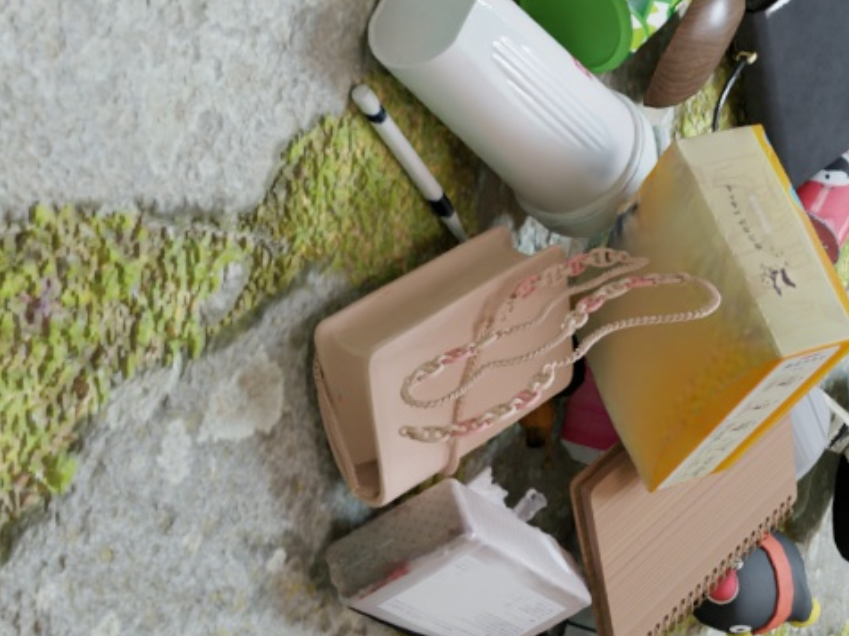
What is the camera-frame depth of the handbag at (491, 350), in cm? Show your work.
Opposite edges: (350, 491), (709, 283)
Physical size parallel to the image plane ≈ 22.7 cm
Apparent size = √((709 - 350)² + (491 - 283)²) = 415 px
Focal length ≈ 1640 px
Distance from the camera = focal length · physical size / apparent size = 1640 · 22.7 / 415 = 89.7 cm
